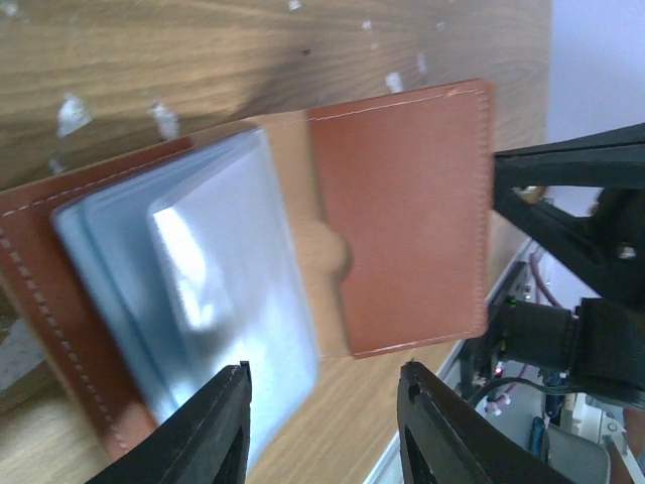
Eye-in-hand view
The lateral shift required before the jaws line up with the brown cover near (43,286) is 6.1 centimeters to the left.
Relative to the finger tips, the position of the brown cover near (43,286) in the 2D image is higher.
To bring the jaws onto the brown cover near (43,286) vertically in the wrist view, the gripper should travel 2.7 centimeters up.
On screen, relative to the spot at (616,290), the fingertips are lower.
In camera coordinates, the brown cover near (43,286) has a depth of 8.5 centimeters.
